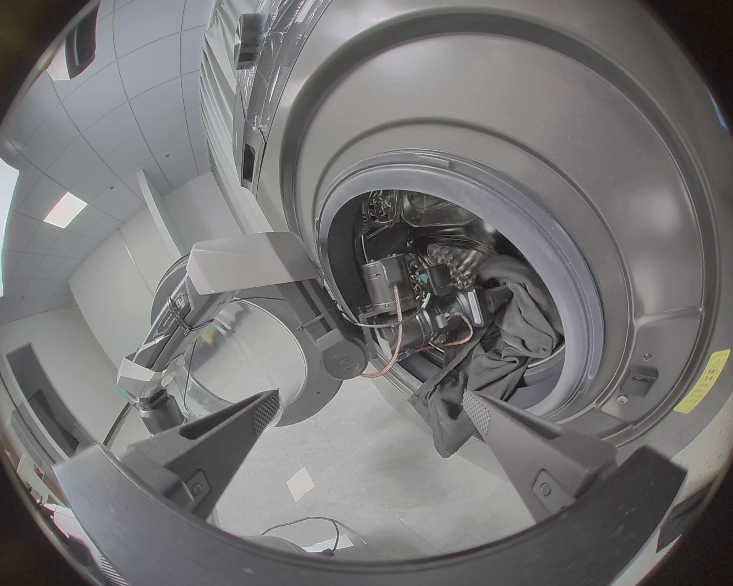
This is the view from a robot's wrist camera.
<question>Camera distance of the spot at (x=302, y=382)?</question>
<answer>15.4 in</answer>
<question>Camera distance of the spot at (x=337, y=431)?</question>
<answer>24.0 in</answer>
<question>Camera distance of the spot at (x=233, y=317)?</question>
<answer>12.8 in</answer>
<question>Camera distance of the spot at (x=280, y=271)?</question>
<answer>7.6 in</answer>
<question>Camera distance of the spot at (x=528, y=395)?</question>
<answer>6.4 in</answer>
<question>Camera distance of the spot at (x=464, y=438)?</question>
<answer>7.3 in</answer>
